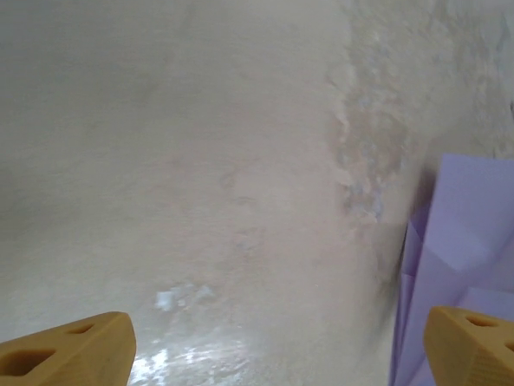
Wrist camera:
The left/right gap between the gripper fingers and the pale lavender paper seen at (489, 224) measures 158 mm to the right.
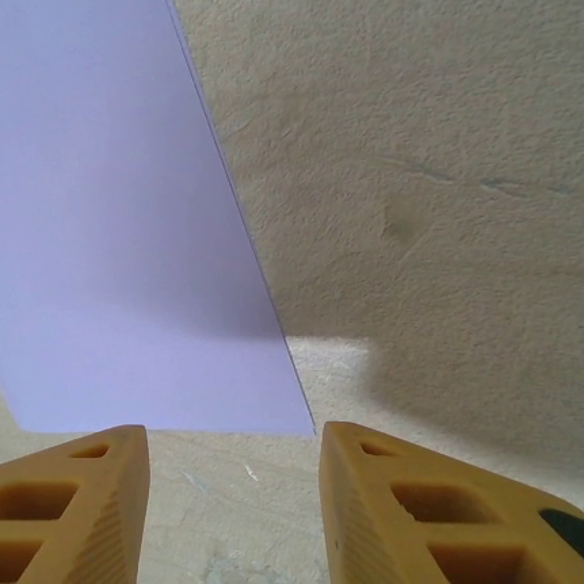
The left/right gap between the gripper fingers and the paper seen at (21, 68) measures 46 mm to the left.
